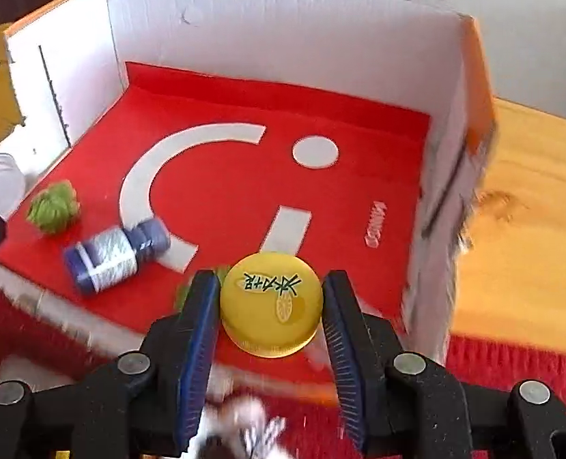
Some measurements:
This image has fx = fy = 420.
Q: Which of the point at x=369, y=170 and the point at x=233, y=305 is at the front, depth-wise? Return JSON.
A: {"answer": "point at x=233, y=305"}
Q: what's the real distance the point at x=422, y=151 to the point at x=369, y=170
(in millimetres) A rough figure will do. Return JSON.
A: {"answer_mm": 50}
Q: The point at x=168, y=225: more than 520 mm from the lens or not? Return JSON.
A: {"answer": false}
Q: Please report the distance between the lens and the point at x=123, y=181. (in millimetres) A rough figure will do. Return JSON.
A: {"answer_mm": 274}
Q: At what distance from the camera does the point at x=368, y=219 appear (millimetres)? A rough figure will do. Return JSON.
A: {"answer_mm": 257}
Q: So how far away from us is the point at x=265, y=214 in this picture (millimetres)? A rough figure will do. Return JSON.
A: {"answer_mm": 258}
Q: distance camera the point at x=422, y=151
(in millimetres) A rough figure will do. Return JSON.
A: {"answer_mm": 298}
